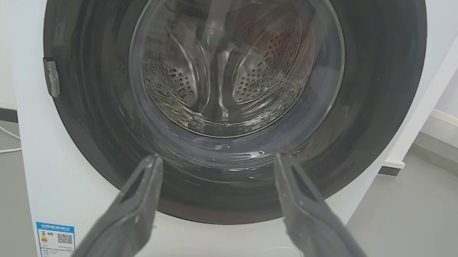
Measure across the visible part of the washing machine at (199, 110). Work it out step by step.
Actual size ≈ 56.3 cm
Edges: (18, 110), (408, 110)
Size in the image = 408 - 18 = 390 px
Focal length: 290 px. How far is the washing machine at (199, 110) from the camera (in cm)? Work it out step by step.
Depth = focal length · actual size / size in the image = 290 · 56.3 / 390 = 41.9 cm
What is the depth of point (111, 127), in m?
0.419
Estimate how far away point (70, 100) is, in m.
0.383
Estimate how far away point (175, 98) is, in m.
0.483
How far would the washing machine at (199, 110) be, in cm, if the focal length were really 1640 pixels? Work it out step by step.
Depth = focal length · actual size / size in the image = 1640 · 56.3 / 390 = 236.7 cm
